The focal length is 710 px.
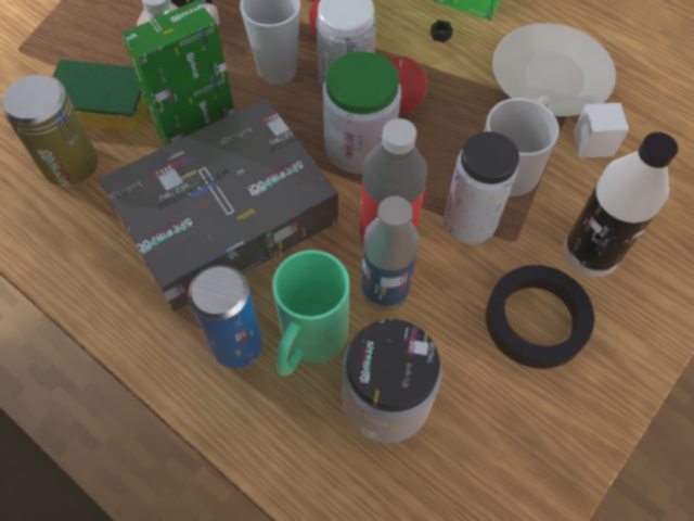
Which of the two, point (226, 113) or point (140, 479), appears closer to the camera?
point (226, 113)

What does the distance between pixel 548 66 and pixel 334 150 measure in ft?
1.04

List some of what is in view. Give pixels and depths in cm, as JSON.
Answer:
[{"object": "bottle", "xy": [389, 255], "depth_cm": 65.3}, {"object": "box", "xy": [221, 199], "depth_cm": 75.1}, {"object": "can", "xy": [50, 129], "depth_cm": 74.0}]

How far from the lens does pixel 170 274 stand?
0.71 metres

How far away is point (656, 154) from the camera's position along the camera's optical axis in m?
0.62

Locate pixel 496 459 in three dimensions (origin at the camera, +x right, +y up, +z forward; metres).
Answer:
(0.144, -0.192, 0.687)

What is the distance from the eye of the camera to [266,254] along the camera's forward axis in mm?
771

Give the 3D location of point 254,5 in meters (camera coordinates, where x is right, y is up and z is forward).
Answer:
(-0.110, 0.303, 0.847)

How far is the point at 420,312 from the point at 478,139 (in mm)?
191

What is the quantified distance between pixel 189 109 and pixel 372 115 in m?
0.21

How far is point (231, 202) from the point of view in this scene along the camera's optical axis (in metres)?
0.75

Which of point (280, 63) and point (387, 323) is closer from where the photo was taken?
point (387, 323)

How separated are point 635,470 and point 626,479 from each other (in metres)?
0.03

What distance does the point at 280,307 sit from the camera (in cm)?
64.1

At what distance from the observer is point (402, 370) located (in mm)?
610

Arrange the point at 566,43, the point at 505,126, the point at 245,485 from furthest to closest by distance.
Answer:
the point at 566,43 → the point at 505,126 → the point at 245,485

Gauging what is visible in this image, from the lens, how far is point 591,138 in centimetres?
82.0

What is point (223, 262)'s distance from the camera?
733 millimetres
